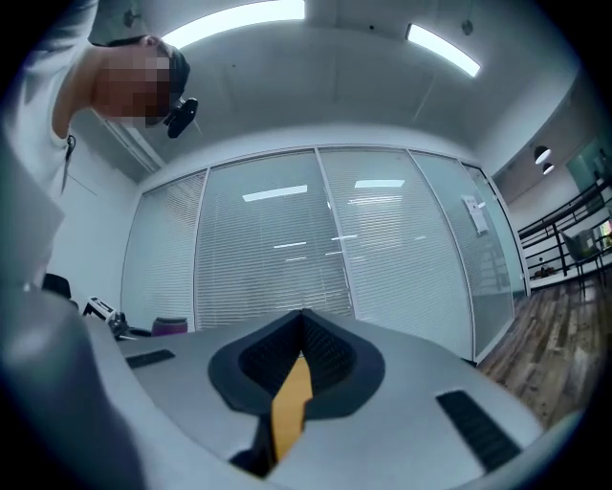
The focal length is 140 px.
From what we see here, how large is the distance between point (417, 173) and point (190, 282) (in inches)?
88.77

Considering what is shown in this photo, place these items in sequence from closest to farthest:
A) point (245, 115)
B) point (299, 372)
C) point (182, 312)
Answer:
point (299, 372), point (182, 312), point (245, 115)

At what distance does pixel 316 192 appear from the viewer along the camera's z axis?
1.11 m

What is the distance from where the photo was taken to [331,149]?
1274mm

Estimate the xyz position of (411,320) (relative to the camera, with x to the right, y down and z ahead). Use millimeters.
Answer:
(734, 552, 784)

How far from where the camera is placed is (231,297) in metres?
0.85

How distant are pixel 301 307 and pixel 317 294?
0.13 meters

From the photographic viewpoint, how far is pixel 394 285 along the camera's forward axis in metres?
0.87

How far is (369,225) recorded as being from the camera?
3.316 ft

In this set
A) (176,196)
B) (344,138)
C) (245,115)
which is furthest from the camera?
(245,115)

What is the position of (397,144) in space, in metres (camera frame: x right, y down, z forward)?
(1.093, -1.137, 1.350)

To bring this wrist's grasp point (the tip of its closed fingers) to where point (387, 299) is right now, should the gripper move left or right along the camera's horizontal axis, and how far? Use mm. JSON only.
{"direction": "right", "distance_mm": 555}

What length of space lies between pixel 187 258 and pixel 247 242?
0.51 metres

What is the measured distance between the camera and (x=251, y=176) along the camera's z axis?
46.28 inches

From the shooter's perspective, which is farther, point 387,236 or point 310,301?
point 387,236

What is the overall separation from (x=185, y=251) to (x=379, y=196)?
1618 mm

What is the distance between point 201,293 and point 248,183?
0.94 m

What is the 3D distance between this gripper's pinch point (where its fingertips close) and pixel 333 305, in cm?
84.2

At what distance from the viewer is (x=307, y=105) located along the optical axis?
160.0cm

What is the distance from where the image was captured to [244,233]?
3.283 feet

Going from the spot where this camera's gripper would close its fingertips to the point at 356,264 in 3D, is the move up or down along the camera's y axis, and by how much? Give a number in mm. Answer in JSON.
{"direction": "down", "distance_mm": 111}

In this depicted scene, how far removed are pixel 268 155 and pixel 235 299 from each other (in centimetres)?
126.4

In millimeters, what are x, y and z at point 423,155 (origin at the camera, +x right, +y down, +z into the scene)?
(1430, -1023, 1305)

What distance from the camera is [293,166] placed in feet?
3.97

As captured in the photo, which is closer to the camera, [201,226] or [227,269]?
[227,269]

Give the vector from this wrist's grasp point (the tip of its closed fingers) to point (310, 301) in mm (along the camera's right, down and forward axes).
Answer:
(40, 333, 748)

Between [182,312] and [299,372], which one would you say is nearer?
[299,372]
